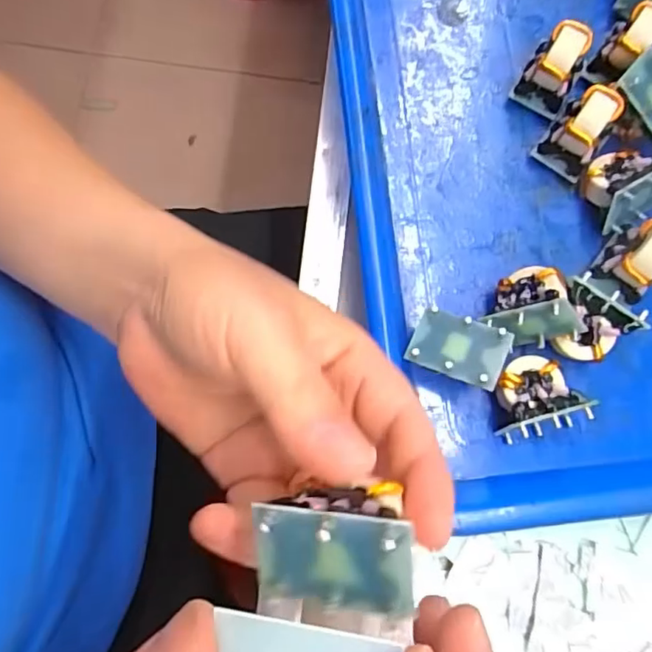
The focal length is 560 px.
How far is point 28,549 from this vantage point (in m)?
0.26

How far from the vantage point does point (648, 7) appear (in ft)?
0.87

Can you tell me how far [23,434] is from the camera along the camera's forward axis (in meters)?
0.26

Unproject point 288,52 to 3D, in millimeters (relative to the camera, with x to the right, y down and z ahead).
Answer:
(-78, -575, 1179)

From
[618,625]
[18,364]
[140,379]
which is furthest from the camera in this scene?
[18,364]

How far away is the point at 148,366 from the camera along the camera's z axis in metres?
0.19

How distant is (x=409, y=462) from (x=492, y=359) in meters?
0.09

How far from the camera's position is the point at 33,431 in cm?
26.4

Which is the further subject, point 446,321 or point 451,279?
point 451,279

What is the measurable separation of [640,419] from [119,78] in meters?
1.17

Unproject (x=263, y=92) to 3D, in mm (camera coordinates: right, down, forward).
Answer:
(-126, -472, 1132)

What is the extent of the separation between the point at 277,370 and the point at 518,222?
0.18m

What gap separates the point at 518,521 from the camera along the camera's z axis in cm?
22.7

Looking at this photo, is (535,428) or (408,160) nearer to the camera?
(535,428)

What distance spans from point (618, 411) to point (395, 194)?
5.80 inches

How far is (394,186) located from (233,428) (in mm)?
153

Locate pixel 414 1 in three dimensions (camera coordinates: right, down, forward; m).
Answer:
(0.047, -0.175, 0.301)

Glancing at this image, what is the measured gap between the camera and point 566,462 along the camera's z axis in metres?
0.25

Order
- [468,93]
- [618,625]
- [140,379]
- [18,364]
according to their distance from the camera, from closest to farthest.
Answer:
[140,379]
[618,625]
[18,364]
[468,93]

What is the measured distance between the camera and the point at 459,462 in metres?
0.25

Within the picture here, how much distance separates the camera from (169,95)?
114.8cm

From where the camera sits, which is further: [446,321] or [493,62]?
[493,62]

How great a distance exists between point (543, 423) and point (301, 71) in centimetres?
104.8
